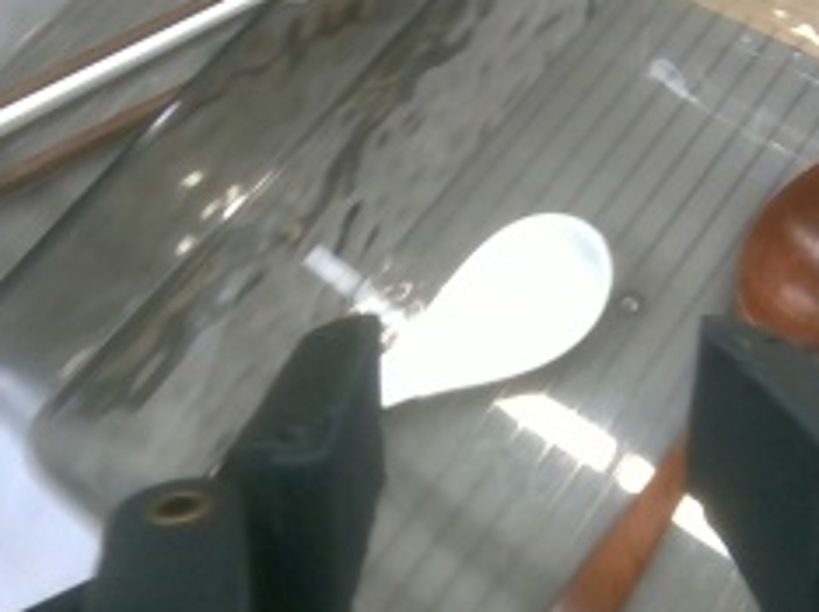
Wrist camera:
Measured across, the white spoon comes to 4cm.
Based on the photo, the length of the white spoon is estimated at 7cm.
The white spoon appears at a camera distance of 22cm.
